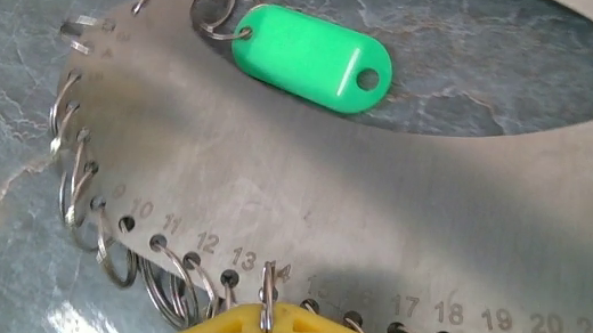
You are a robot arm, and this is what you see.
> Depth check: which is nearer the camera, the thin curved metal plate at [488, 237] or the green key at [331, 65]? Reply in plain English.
Comparing the thin curved metal plate at [488, 237] with the green key at [331, 65], the nearer to the camera is the thin curved metal plate.
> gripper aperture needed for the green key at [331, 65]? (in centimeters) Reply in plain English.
The breadth of the green key at [331, 65] is about 2.2 centimeters.
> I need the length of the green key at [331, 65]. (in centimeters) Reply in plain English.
Along its longest axis, the green key at [331, 65] measures 4.8 centimeters.
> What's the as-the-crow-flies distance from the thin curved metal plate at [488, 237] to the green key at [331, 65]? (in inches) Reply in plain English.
The distance separating the thin curved metal plate at [488, 237] and the green key at [331, 65] is roughly 2.3 inches.
